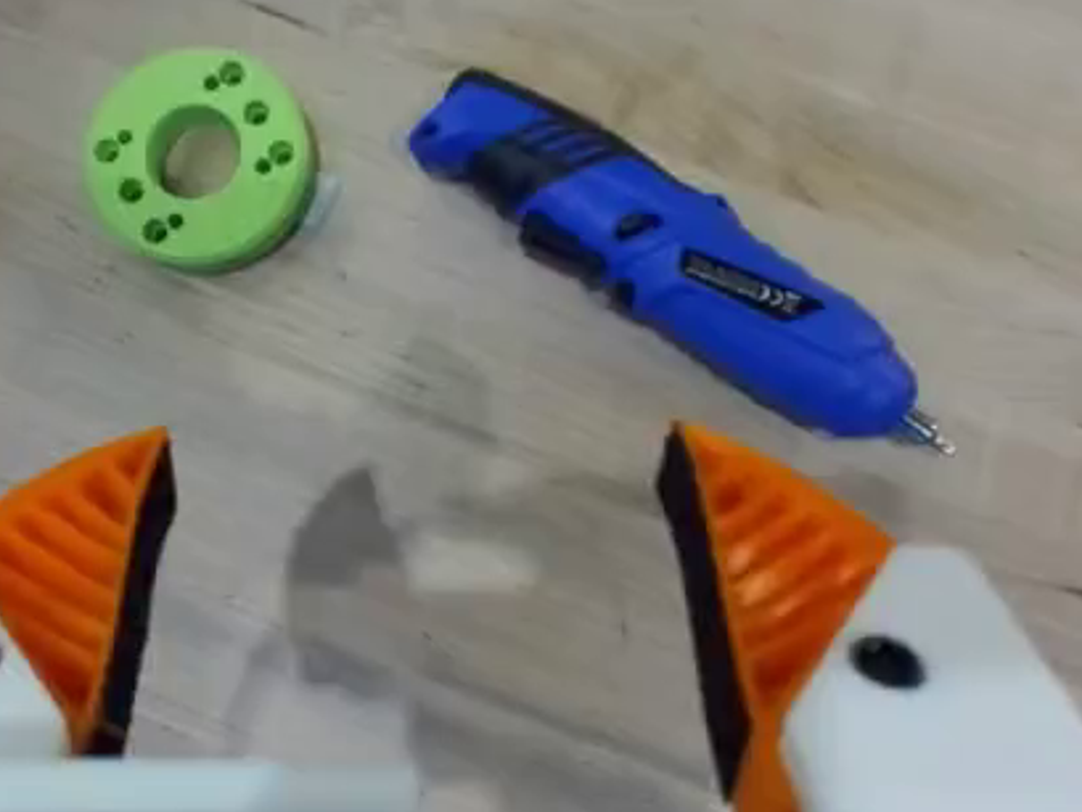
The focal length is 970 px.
Longest side of the blue screwdriver @ (675, 252) — how long?
A. 38.8 centimeters
B. 22.8 centimeters
B.
Can you estimate how wide the blue screwdriver @ (675, 252) actually is?
A. 7.8 centimeters
B. 5.2 centimeters
B.
Along the viewing direction, how far away is the blue screwdriver @ (675, 252)?
A. 15.8 centimeters
B. 23.3 centimeters
C. 34.3 centimeters
C.
